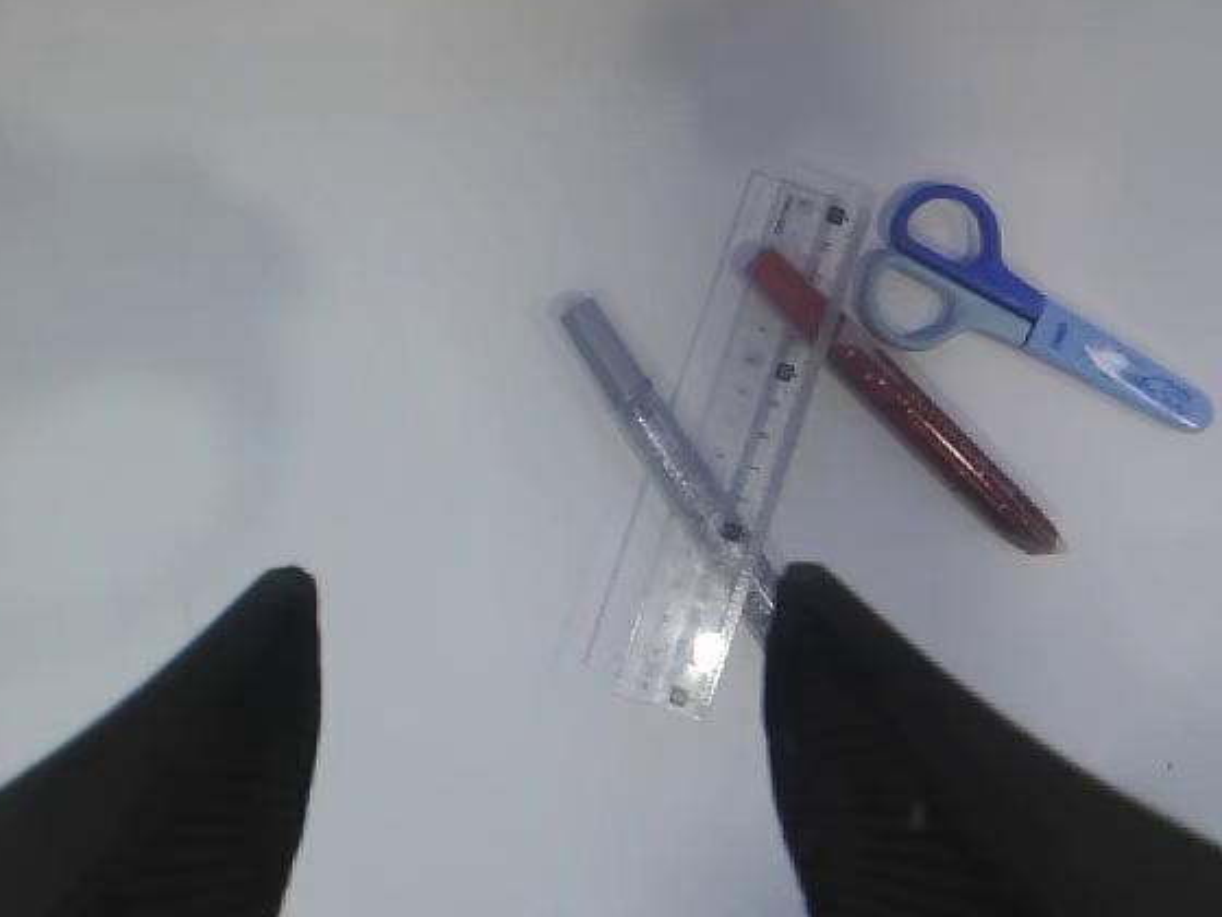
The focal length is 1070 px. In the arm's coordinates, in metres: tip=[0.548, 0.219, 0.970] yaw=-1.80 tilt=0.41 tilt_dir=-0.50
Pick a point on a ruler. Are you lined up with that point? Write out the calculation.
Ruler: pixel (729, 442)
Going straight down, the gripper lands at: (457, 478)
Offset right in the picture ≈ 0.084 m
Offset up in the picture ≈ 0.011 m
Picture right, in the arm's axes = (cos(yaw), sin(yaw)) = (cos(-1.80), sin(-1.80)) = (-0.227, -0.974)
Picture up, in the arm's axes = (-sin(yaw), cos(yaw)) = (0.974, -0.227)
Move = offset right × picture right + offset up × picture up = 0.084 × (-0.227, -0.974) + 0.011 × (0.974, -0.227) = (-0.008, -0.084) m
Target = tip + move = (0.548, 0.219) + (-0.008, -0.084) = (0.540, 0.135) m
Length of the move = √((-0.008)² + (-0.084)²) = 0.084 m
Lined up (within 0.02 m)? 0.084 ≥ 0.02, so no
